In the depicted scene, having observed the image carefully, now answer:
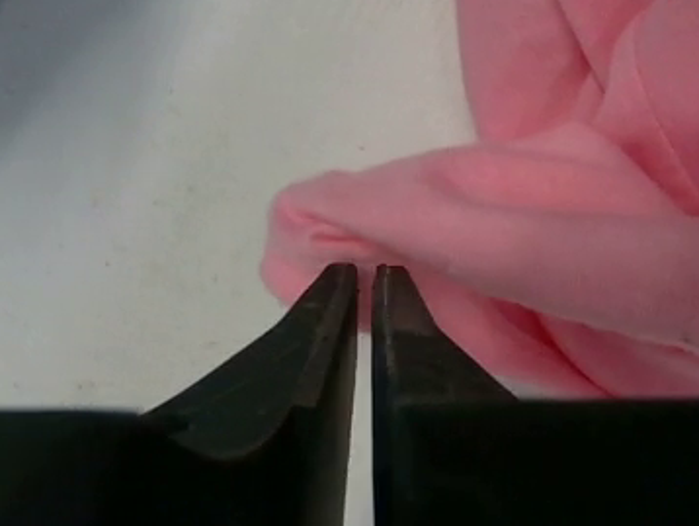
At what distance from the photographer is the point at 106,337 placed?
264mm

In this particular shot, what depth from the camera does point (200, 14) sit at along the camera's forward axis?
0.236 metres

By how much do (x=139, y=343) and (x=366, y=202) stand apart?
134mm

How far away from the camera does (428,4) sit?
209 millimetres

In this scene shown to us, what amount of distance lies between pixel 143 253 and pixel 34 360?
6.1 centimetres

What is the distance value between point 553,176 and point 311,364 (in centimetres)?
7.6

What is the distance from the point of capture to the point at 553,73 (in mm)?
177

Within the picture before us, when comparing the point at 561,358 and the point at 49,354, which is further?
the point at 49,354

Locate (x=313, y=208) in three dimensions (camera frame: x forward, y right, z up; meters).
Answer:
(0.158, -0.007, 0.011)

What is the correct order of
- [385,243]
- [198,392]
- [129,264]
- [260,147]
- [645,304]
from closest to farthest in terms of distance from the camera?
[198,392]
[645,304]
[385,243]
[260,147]
[129,264]

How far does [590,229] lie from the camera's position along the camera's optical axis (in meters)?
0.133

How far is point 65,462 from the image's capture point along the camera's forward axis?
0.037 m

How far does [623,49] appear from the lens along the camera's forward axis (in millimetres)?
150

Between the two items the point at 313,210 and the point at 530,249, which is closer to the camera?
the point at 530,249

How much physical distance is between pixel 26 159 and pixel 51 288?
0.149 feet

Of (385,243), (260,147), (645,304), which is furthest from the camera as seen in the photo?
(260,147)

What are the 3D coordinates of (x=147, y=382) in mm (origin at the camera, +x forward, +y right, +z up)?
(260, -66, -39)

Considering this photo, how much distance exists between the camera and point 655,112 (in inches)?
5.94

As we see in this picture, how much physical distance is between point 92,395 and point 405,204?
0.165 meters

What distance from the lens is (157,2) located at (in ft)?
0.790

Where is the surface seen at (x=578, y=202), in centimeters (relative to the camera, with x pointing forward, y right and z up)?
(14.8, 4.5, 1.2)

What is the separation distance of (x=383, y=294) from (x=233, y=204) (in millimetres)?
123

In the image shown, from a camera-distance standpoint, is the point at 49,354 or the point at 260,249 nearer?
the point at 260,249
